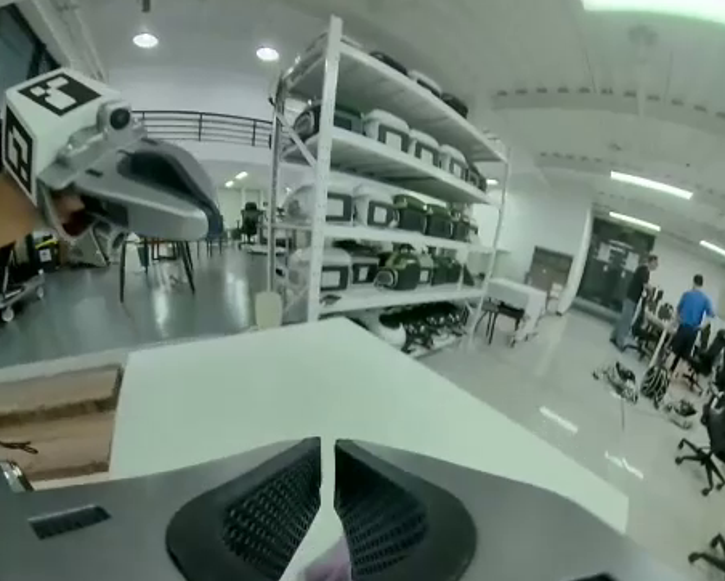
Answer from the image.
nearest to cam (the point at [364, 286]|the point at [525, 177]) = the point at [364, 286]
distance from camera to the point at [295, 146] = 1.22 m
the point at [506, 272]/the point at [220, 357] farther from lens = the point at [506, 272]
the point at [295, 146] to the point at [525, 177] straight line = 5.62 m
